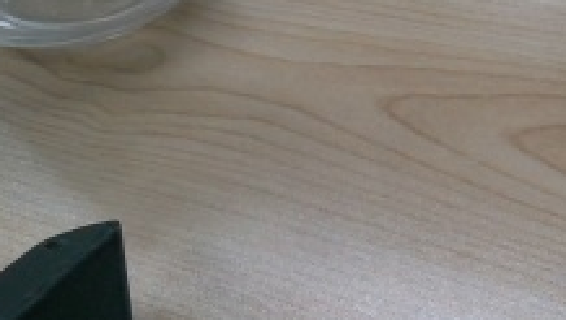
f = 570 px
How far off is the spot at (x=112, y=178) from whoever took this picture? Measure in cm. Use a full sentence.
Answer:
The distance from the camera to the spot at (x=112, y=178) is 12.0 centimetres.
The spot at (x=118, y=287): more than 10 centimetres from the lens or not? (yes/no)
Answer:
no
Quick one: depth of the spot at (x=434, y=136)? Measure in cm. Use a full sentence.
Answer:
The estimated depth of the spot at (x=434, y=136) from the camera is 11.9 centimetres.
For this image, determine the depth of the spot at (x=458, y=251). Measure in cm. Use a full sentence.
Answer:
The distance between the lens and the spot at (x=458, y=251) is 10.3 centimetres.
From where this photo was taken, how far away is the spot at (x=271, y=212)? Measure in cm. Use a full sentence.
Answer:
The camera is separated from the spot at (x=271, y=212) by 11.2 centimetres.
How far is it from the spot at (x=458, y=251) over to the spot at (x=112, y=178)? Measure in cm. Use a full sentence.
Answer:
In the real scene, the spot at (x=458, y=251) and the spot at (x=112, y=178) are separated by 7.1 centimetres, point to point.
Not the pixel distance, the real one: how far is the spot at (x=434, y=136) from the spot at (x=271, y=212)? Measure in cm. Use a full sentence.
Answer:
The direct distance between the spot at (x=434, y=136) and the spot at (x=271, y=212) works out to 3.9 centimetres.
